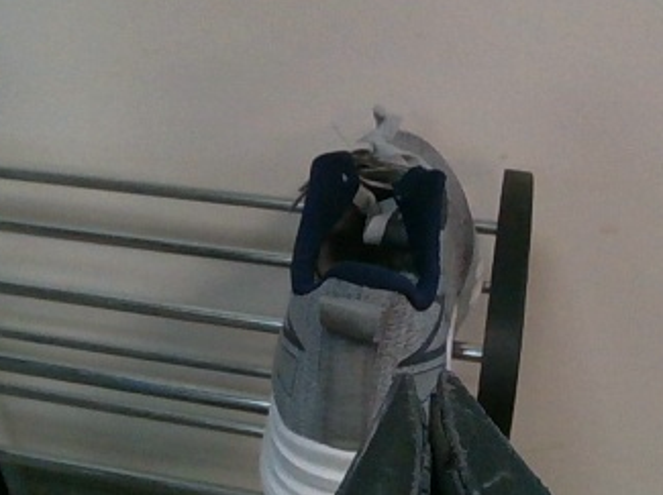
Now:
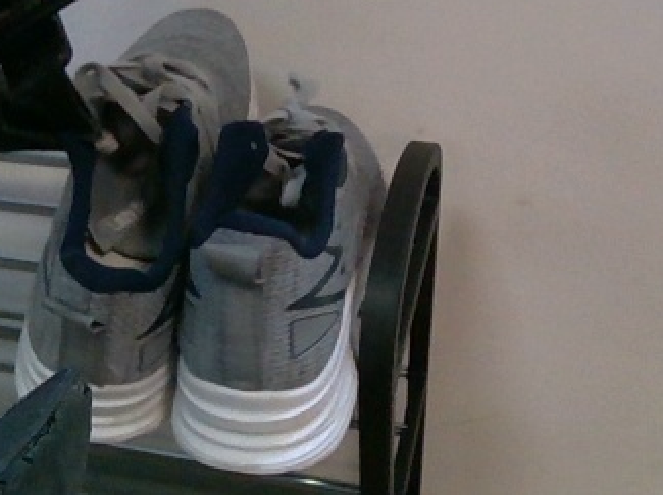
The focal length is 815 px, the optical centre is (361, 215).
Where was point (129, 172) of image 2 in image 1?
moved
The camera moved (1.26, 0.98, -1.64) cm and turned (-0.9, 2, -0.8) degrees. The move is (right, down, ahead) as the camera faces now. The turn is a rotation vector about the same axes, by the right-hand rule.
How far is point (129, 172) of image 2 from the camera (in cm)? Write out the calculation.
Match in image 1: it moved, so can't triangulate
Depth by eye ≈ 34.4 cm
